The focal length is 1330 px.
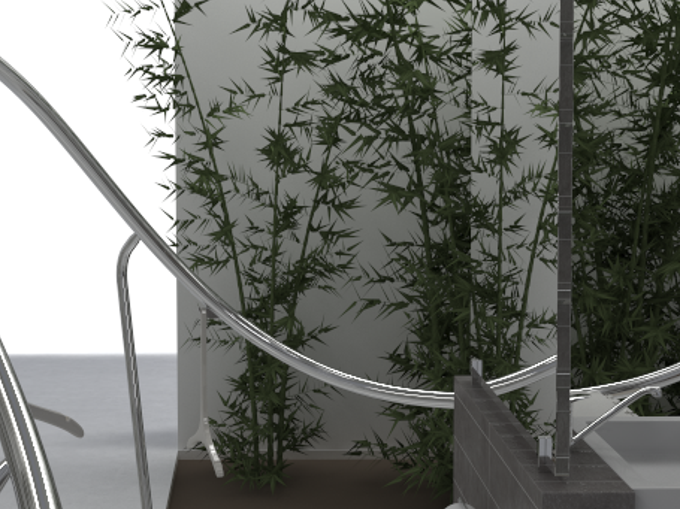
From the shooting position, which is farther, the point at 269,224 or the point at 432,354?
the point at 269,224

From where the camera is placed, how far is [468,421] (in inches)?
150

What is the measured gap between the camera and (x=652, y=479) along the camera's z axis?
330cm

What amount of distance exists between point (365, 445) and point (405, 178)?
140 centimetres

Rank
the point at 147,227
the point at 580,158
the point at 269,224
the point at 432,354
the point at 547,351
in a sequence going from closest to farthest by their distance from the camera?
the point at 547,351, the point at 147,227, the point at 580,158, the point at 432,354, the point at 269,224

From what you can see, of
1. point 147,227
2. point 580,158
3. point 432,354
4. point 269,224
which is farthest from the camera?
point 269,224

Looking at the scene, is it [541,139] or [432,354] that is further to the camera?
[432,354]

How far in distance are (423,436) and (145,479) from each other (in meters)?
1.77

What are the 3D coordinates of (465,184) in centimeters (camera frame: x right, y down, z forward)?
(57, -32, 611)

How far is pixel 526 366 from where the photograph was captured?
126 inches

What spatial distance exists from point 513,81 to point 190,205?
3.76 meters

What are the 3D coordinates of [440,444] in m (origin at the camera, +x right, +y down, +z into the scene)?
(0.44, 0.84, 5.97)

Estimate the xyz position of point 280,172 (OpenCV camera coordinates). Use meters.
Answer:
(-0.31, -0.43, 6.87)

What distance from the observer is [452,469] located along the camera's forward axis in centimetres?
603

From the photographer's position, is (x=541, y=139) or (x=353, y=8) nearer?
(x=541, y=139)

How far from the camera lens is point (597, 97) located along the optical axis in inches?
250

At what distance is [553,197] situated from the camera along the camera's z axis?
289 centimetres

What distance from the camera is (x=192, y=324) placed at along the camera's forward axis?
6927 millimetres

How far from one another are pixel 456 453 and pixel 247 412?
310 cm

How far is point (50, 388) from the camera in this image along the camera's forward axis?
8449mm

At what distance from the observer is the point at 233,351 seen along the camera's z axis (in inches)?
274

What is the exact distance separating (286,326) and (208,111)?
1257mm

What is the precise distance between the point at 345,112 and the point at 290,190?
573 mm
